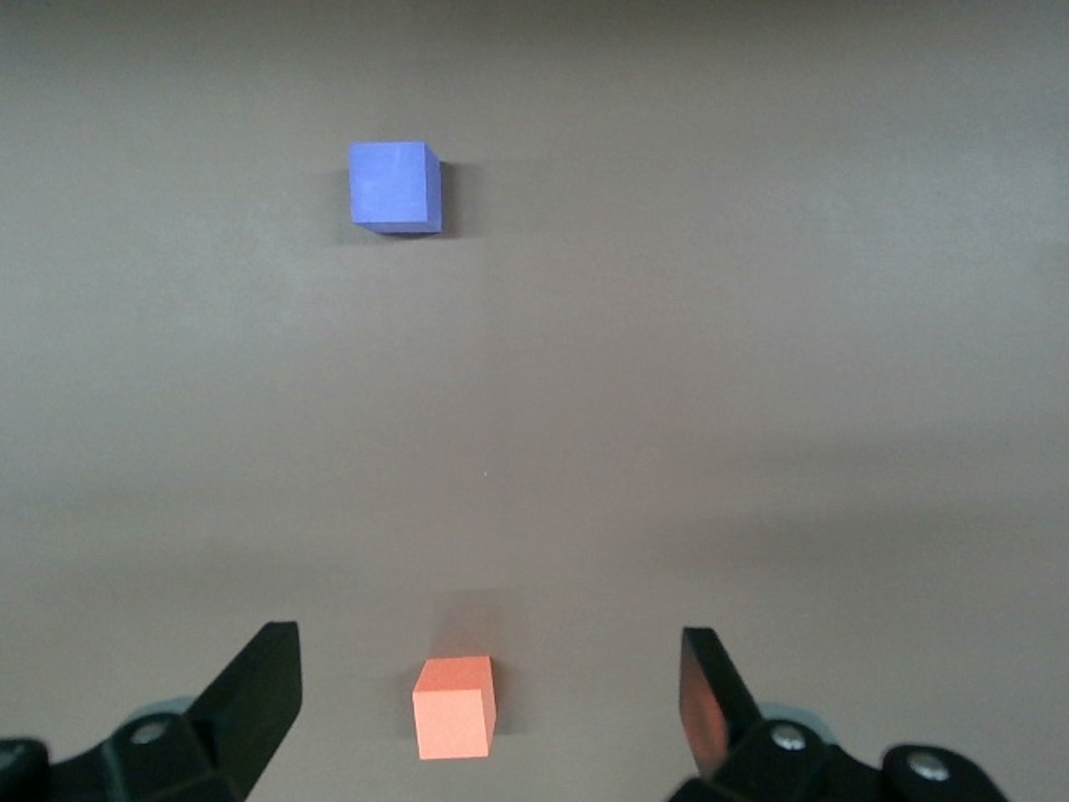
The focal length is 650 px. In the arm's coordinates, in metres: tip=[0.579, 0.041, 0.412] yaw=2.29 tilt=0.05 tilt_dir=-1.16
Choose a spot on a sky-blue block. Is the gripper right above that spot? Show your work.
Sky-blue block: pixel (395, 176)
Spot straight below the gripper: (546, 423)
Error right in the image ≈ -0.112 m
Error up in the image ≈ 0.202 m
Image right, in the arm's axes = (cos(yaw), sin(yaw)) = (cos(2.29), sin(2.29)) = (-0.659, 0.752)
Image up, in the arm's axes = (-sin(yaw), cos(yaw)) = (-0.752, -0.659)
Move = error right · image right + error up · image up = -0.112 · (-0.659, 0.752) + 0.202 · (-0.752, -0.659) = (-0.078, -0.217) m
New position = tip + move = (0.579, 0.041) + (-0.078, -0.217) = (0.501, -0.176) m
Length of the move = √((-0.078)² + (-0.217)²) = 0.231 m
Lined up (within 0.02 m)? 0.231 ≥ 0.02, so no
